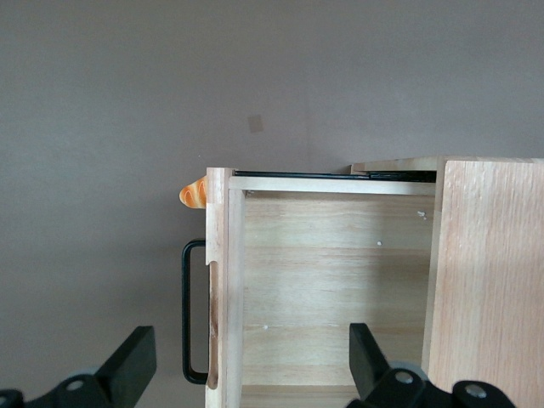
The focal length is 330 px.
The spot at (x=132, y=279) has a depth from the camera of 62.5cm.
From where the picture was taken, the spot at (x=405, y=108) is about 60.7cm away.
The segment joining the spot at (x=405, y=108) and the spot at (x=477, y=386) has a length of 59.4cm.
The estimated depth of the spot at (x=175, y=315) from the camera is 63.5cm.
